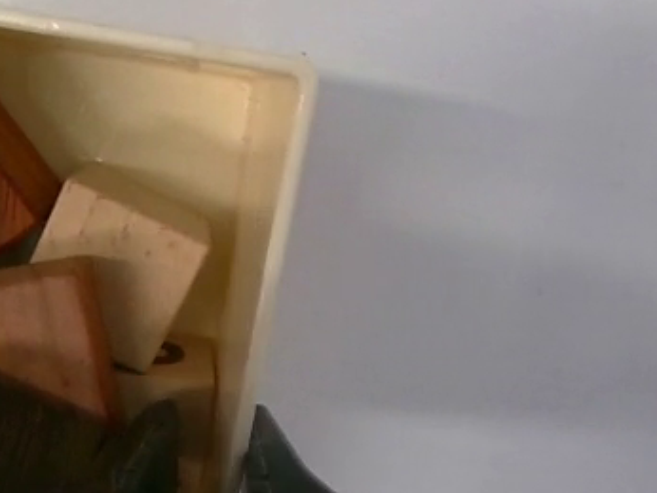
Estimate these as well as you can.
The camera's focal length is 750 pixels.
The real-world distance between the point at (420,268) and the point at (490,268) is approximately 2 cm.
The point at (490,268) has a depth from the camera of 19 cm.
The point at (116,175) sits 16 cm from the camera.
The straight-line distance between the point at (93,154) and the point at (116,175) is 1 cm.
From the lens, the point at (420,268) is about 19 cm away.
From the lens, the point at (213,112) is about 16 cm away.
For the point at (93,154) versus the point at (333,349), the deeper object is the point at (333,349).
